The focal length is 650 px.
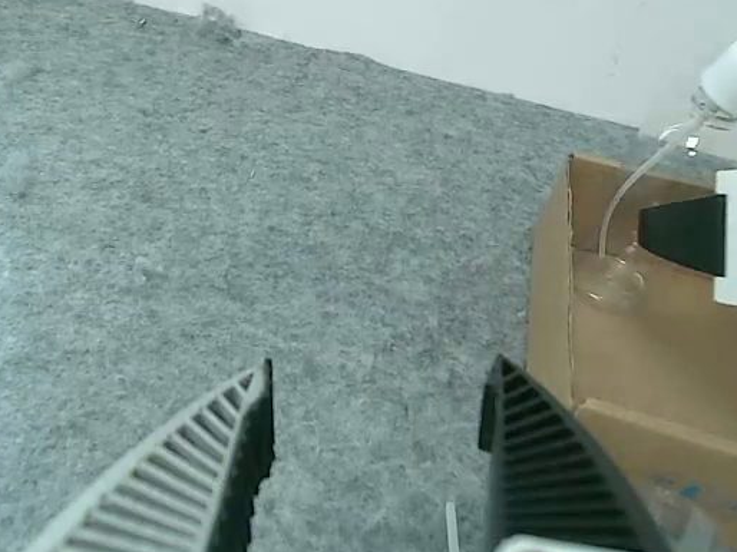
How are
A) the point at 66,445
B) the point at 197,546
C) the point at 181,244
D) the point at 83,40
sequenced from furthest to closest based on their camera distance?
1. the point at 83,40
2. the point at 181,244
3. the point at 66,445
4. the point at 197,546

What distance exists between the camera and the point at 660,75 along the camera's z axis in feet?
1.698

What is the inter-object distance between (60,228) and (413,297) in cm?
19.5

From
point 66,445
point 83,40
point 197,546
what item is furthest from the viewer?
point 83,40

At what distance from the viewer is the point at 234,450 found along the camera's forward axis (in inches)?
3.96

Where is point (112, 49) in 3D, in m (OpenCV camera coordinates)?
(-0.188, -0.166, 0.471)

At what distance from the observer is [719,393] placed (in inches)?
13.79

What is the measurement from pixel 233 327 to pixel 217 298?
0.067 feet

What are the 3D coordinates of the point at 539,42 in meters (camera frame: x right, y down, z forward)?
(0.137, -0.188, 0.525)

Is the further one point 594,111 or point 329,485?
point 594,111

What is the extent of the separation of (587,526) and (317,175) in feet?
1.145

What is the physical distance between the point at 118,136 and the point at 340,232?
0.513 feet

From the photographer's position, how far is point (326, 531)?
26.0 cm

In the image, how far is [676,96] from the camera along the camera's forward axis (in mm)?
526

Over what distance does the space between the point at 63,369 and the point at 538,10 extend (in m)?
0.427

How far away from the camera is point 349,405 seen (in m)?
0.302

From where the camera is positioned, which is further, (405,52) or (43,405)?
(405,52)

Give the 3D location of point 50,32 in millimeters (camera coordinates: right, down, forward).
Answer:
(-237, -182, 478)

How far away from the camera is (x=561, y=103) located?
550 mm

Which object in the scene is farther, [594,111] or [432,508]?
[594,111]

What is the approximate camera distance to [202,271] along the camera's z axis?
0.340 metres

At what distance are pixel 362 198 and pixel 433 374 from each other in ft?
0.438

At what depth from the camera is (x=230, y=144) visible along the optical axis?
1.368ft
